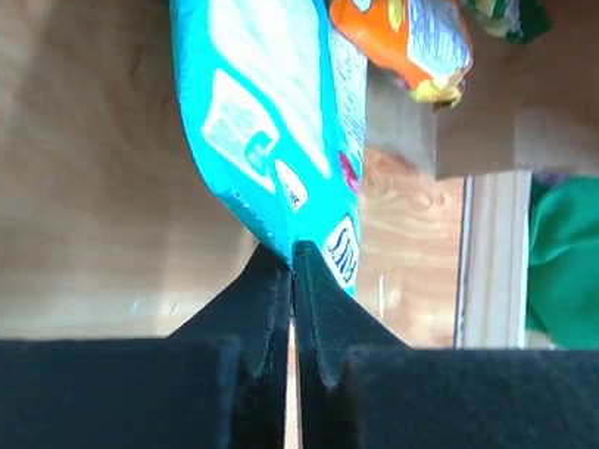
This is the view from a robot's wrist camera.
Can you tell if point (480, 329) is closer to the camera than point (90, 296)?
nope

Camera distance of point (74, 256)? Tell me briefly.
16.1 centimeters, roughly.

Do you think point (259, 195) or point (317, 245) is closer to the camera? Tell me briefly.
Point (259, 195) is the nearer one.

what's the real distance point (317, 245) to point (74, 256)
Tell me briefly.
About 7.1 centimeters apart.

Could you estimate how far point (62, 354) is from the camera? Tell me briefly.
Maybe 3.5 centimeters.

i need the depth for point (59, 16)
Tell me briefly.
Roughly 15.1 centimeters.

